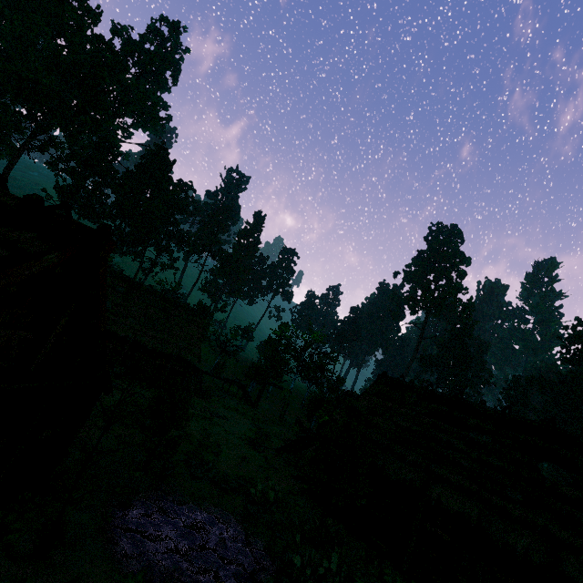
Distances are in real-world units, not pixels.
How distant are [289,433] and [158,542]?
20831mm

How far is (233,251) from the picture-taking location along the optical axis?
6712 cm

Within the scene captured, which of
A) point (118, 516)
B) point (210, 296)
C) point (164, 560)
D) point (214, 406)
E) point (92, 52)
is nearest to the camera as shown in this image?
point (164, 560)

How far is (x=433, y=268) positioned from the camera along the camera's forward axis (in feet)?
223

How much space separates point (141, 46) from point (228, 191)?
32.6 meters

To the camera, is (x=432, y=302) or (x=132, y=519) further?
(x=432, y=302)

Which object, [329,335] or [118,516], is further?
[329,335]

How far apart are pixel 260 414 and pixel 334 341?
44.3 meters

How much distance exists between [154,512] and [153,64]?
2993 inches

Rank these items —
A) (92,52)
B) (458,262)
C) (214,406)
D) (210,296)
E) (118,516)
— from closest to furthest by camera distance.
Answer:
(118,516)
(214,406)
(92,52)
(210,296)
(458,262)

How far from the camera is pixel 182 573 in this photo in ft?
30.2

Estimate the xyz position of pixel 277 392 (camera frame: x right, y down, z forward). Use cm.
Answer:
(-280, 1997, 5784)

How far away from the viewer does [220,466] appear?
16156mm

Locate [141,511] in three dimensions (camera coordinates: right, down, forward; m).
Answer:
(-5.88, 8.63, 11.43)

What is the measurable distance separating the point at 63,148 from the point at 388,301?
7461 cm

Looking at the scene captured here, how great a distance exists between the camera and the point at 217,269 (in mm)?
65625

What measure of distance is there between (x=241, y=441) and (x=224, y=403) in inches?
394

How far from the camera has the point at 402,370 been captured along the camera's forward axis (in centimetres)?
7525

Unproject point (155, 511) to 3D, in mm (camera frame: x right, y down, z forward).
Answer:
(-5515, 8909, 11805)

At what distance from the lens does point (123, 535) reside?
985 cm

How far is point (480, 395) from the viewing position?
65312 millimetres

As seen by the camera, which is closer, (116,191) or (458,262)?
(116,191)

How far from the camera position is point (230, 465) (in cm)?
1677
